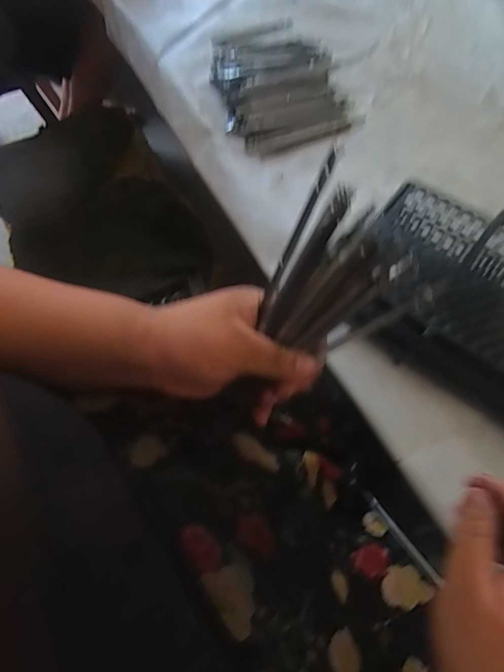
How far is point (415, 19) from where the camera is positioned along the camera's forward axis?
616mm

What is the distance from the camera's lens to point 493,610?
0.20 meters

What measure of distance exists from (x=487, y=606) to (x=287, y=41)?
688 mm

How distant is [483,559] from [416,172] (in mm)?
417

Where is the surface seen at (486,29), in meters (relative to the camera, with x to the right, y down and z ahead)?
(0.361, -0.473, 0.600)

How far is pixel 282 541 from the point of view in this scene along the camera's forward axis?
273 millimetres

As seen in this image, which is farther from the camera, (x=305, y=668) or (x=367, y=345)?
(x=367, y=345)

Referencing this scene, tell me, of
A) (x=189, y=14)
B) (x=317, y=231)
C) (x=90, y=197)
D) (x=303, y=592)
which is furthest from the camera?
(x=90, y=197)

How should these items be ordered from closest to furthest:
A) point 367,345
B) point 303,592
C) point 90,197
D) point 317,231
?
1. point 317,231
2. point 303,592
3. point 367,345
4. point 90,197

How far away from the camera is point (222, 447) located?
0.975 ft

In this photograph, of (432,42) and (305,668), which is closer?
(305,668)

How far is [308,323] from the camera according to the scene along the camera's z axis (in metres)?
0.25

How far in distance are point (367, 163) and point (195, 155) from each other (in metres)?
0.22

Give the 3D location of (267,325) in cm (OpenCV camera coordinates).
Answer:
(1.0, -0.7, 25.3)

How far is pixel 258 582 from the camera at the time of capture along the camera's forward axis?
0.24 metres

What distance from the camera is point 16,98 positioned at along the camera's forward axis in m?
1.10

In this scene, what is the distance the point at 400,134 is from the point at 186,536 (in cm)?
52.6

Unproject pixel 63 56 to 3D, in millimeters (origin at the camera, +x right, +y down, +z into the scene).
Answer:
(-404, -599, 834)

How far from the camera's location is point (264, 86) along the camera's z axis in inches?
20.40

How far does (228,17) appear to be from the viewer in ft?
1.98

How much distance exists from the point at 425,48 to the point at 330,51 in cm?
16.1

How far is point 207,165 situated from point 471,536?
0.48 metres

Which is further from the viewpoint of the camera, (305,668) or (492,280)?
(492,280)
